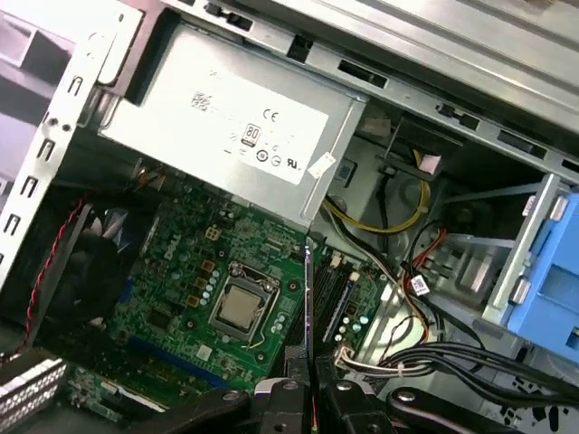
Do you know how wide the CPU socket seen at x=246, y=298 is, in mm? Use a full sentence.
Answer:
To grasp the CPU socket seen at x=246, y=298, the gripper must open about 48 mm.
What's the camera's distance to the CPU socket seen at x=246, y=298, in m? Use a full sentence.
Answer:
The CPU socket seen at x=246, y=298 is at a depth of 0.337 m.
